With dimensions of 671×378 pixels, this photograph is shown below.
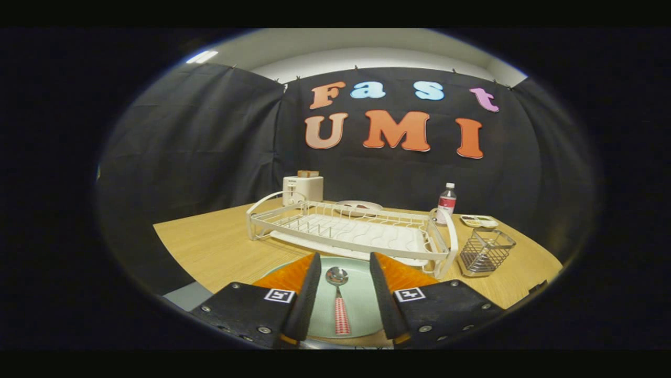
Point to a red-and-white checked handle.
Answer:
(340, 302)

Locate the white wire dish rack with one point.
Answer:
(352,231)

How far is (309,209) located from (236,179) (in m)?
0.563

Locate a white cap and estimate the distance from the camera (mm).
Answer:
[450, 186], 497 mm

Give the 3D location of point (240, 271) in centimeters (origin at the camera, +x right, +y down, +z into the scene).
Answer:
(-17.0, 15.0, 23.5)

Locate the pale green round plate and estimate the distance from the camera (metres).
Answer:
(362, 299), 0.191 metres

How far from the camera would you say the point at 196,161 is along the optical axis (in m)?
0.657

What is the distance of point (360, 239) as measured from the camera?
417 millimetres

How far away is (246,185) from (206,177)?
0.283 metres

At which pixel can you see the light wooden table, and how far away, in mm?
(209, 246), 298 mm

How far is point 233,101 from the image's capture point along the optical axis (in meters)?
0.724

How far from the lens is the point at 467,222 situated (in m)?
0.512

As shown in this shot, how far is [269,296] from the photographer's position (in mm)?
68

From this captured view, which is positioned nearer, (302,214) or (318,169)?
(302,214)

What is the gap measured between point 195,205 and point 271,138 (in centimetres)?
69.6

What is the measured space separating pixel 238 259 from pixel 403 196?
0.747 meters

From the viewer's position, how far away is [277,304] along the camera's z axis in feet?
0.204

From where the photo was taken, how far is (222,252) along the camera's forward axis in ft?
0.938

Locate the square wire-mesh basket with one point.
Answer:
(484, 251)

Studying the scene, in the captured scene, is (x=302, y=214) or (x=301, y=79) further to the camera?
(x=301, y=79)

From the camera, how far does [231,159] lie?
843 millimetres

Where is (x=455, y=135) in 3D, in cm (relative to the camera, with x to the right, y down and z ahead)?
(57.1, -33.8, 64.6)
